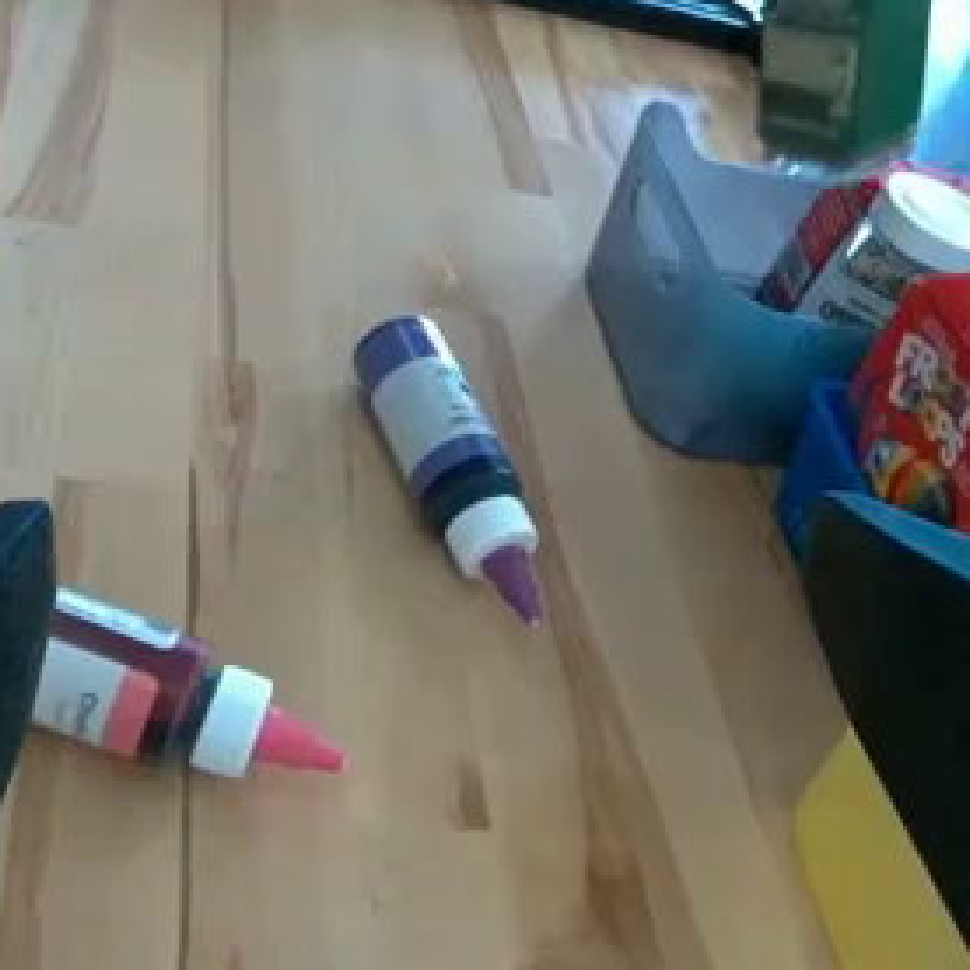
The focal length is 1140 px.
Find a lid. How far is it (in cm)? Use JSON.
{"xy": [936, 225], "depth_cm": 40.2}
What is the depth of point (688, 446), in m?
0.45
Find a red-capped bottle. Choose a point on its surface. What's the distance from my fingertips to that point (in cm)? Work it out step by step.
Where the fingertips would meet: pixel (458, 564), depth ≈ 10.9 cm
Red-capped bottle: pixel (141, 698), depth ≈ 28.9 cm
Forward = object depth - fingertip depth = 28.9 - 10.9 = 18.0 cm
Right of the fingertips ≈ -6.3 cm
Down from the fingertips ≈ 6.5 cm
Distance = sqrt(forward^2 + right^2 + down^2) = sqrt(18.0^2 + (-6.3)^2 + 6.5^2) = 20.1 cm
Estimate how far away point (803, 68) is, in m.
0.38
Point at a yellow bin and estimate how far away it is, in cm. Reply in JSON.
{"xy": [842, 821], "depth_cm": 32.4}
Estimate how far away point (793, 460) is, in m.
0.42
